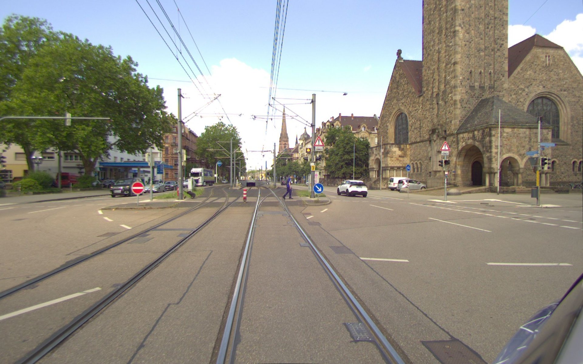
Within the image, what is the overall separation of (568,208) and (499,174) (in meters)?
14.9

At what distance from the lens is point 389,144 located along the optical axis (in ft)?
150

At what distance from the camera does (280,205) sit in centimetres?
1620

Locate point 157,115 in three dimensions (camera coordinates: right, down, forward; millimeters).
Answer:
(-19174, -8923, 44446)

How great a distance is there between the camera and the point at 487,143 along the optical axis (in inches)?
1226

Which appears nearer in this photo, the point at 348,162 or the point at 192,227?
the point at 192,227

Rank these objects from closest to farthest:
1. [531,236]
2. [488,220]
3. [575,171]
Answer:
[531,236]
[488,220]
[575,171]

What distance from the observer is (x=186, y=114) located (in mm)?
20411

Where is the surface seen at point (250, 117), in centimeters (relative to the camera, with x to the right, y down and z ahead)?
(-280, -439, 2243)

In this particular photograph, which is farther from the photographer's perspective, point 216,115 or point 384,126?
point 384,126

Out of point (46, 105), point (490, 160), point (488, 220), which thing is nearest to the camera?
point (488, 220)

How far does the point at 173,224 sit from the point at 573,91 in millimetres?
52498

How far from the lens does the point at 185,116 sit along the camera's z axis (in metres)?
20.4

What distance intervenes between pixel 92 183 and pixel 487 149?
1914 inches

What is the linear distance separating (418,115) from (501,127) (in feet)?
46.9

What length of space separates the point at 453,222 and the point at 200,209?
10625mm

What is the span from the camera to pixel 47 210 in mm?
15229

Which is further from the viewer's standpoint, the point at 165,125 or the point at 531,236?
the point at 165,125

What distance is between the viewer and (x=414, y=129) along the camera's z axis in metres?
45.1

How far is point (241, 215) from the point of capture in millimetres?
11878

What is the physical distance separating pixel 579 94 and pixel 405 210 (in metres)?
43.3

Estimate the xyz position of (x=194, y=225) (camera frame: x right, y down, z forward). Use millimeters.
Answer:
(-2943, 1429, 9570)

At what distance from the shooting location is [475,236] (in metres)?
8.01
